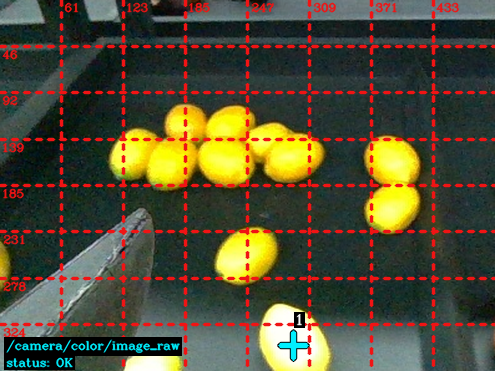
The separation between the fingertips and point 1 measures 40cm.
